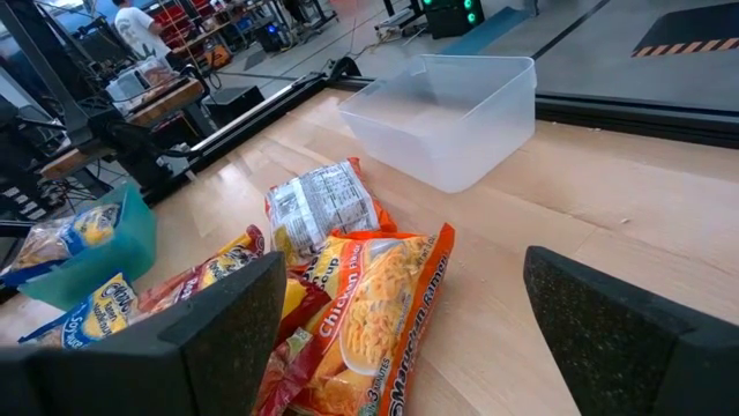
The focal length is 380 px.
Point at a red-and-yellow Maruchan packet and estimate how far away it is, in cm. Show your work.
Pixel: (325, 201)
Edge pixels: (272, 230), (371, 194)
Apparent size = √((371 − 272)² + (230 − 194)²) = 105 px
Actual size ≈ 9.3 cm
Depth = focal length × actual size / apparent size = 380 × 9.3 / 105 = 33.7 cm
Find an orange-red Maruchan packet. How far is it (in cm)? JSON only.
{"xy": [378, 270], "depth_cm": 23.5}
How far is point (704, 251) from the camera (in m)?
0.205
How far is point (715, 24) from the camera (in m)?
1.904
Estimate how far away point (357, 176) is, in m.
0.361
